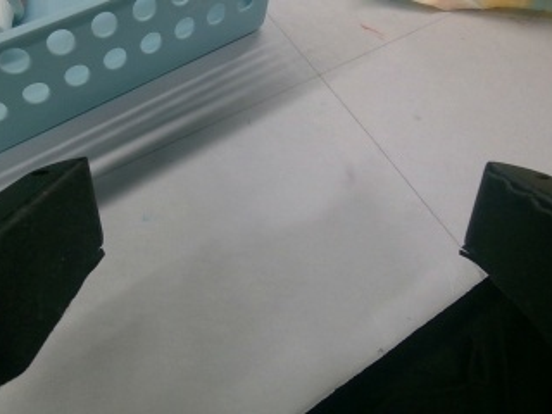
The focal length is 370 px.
the spot at x=250, y=294 depth (from camera)	12.5 centimetres
closer: the spot at x=463, y=125 or the spot at x=145, y=342	The spot at x=145, y=342
viewer distance to the spot at x=409, y=131	16.2 centimetres
the spot at x=61, y=200 vs the spot at x=313, y=26 farther	The spot at x=313, y=26
the spot at x=318, y=97 distance from viewpoint	16.2 centimetres
range the spot at x=318, y=97 to the spot at x=250, y=294	8.9 centimetres
the spot at x=409, y=131 ↔ the spot at x=61, y=200 distance	13.8 centimetres
